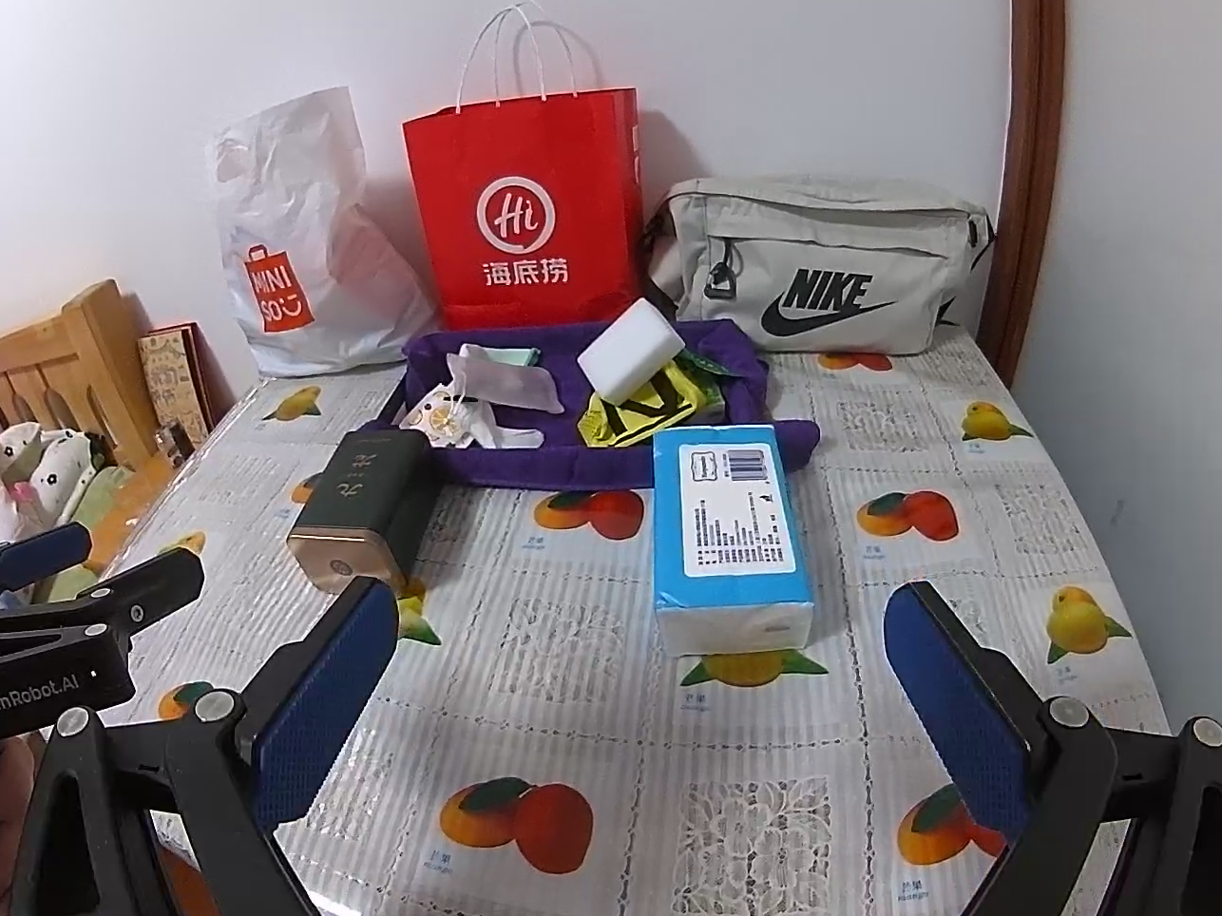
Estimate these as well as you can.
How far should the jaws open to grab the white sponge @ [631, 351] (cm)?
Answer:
That'd be about 5.8 cm.
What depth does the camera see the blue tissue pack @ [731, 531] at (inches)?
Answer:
The camera is 13.6 in from the blue tissue pack @ [731, 531].
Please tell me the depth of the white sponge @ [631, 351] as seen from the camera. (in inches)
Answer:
19.0 in or so.
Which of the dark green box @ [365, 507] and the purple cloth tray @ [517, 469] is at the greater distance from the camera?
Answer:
It's the purple cloth tray.
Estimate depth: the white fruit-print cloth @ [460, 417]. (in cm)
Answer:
Its depth is about 49.7 cm.
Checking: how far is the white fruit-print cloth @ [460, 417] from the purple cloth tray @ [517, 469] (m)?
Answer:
Somewhere around 0.086 m.
